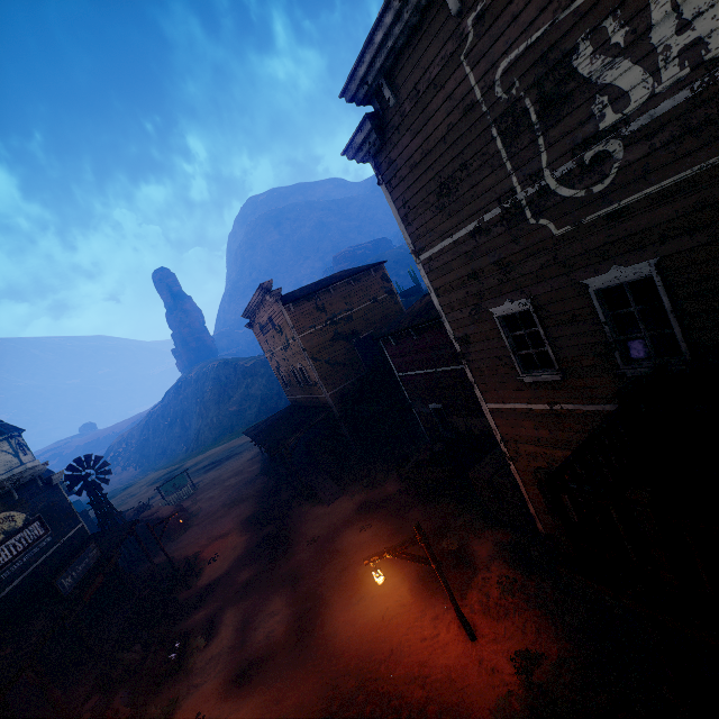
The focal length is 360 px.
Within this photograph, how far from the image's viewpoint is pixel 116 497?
57.4 metres

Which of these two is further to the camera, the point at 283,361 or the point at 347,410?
the point at 283,361

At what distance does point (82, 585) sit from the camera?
14289 mm

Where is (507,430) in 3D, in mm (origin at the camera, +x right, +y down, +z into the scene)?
(3647, 1761, 8875)

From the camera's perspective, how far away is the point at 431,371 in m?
15.5

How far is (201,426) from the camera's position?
66250mm

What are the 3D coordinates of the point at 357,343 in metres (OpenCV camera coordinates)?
(-0.16, -1.53, 33.69)

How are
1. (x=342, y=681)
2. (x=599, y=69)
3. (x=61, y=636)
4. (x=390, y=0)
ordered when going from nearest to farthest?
(x=599, y=69)
(x=390, y=0)
(x=342, y=681)
(x=61, y=636)

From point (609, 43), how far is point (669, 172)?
1.70 meters

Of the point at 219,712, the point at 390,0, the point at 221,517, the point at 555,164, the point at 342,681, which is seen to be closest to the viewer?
the point at 555,164

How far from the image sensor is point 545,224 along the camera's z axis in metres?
5.86

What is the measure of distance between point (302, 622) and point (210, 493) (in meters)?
24.2

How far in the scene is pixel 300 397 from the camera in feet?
90.8

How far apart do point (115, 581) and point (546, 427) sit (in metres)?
22.2

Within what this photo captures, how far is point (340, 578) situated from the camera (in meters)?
13.5

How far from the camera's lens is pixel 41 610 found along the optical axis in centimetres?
1319

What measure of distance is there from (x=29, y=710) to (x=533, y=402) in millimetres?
20247

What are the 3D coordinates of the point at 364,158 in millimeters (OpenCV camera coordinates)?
(119, -4724, 8469)

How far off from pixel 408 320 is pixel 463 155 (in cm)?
937

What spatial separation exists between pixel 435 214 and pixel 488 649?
10160 millimetres

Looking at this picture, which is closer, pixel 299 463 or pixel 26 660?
pixel 26 660

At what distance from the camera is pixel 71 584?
46.3 feet

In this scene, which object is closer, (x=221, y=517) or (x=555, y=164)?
(x=555, y=164)
